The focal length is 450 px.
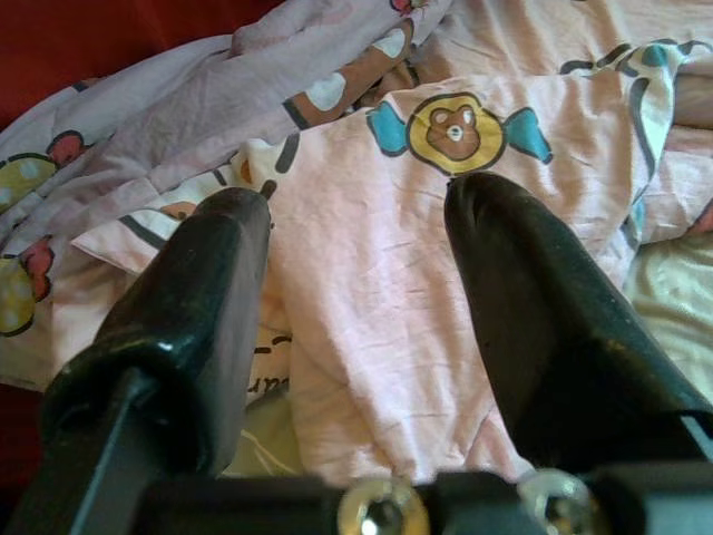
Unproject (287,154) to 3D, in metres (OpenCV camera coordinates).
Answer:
(-0.046, -0.075, 0.307)

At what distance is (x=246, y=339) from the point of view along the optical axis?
77 millimetres

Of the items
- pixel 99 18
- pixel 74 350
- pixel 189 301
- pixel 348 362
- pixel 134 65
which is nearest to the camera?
pixel 189 301

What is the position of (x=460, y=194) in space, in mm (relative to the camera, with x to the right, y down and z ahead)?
(22, -14, 93)

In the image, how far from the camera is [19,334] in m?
0.326

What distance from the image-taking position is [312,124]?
1.133 ft

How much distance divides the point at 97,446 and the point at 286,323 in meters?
0.241

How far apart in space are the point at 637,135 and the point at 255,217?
1.038 feet

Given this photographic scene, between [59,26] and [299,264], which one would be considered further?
[59,26]

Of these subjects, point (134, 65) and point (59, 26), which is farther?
point (134, 65)

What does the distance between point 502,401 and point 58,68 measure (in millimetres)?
425

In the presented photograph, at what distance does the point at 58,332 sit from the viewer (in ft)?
0.962

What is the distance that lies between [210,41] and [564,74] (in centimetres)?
32.7

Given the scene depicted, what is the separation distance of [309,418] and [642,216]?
0.268 meters

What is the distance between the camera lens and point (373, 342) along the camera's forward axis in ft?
0.865

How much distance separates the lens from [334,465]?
0.254 meters

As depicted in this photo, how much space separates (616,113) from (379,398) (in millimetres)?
261

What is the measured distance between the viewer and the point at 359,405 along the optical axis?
250 mm

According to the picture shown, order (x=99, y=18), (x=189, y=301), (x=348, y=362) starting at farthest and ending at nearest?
(x=99, y=18), (x=348, y=362), (x=189, y=301)

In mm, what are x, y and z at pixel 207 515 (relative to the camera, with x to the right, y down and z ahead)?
(-15, 25, 44)

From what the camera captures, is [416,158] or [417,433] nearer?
[417,433]

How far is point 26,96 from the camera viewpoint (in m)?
0.354

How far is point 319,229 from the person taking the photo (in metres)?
0.281
